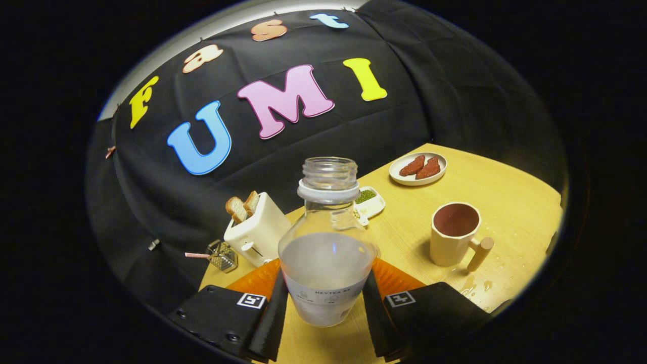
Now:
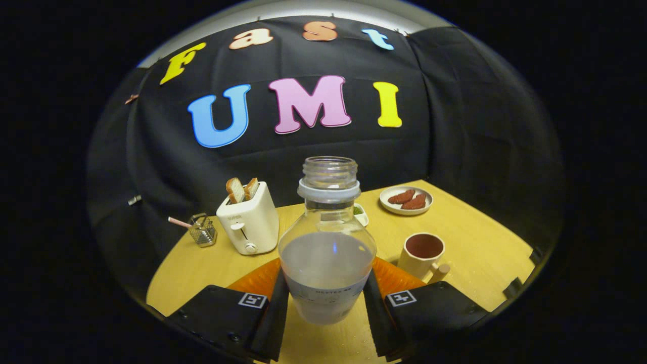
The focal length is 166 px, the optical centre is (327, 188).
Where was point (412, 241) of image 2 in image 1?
[440, 217]
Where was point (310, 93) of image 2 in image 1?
[282, 89]
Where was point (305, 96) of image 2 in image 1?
[277, 94]
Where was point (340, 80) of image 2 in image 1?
[308, 68]
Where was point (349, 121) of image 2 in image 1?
[332, 105]
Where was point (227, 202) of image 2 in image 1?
[232, 224]
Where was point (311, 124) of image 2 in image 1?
[295, 119]
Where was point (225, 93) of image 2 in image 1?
[197, 116]
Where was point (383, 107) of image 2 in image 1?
[362, 82]
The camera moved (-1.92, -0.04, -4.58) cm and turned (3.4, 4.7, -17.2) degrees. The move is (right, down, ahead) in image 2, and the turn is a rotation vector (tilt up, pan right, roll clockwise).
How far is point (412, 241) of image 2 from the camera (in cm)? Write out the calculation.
Same point in image 1: (440, 217)
Lens distortion: too large to triangulate
Depth by eye: about 27.4 cm
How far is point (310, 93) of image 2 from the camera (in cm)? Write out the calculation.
Same point in image 1: (282, 89)
Lens distortion: too large to triangulate
Depth by eye: about 61.4 cm
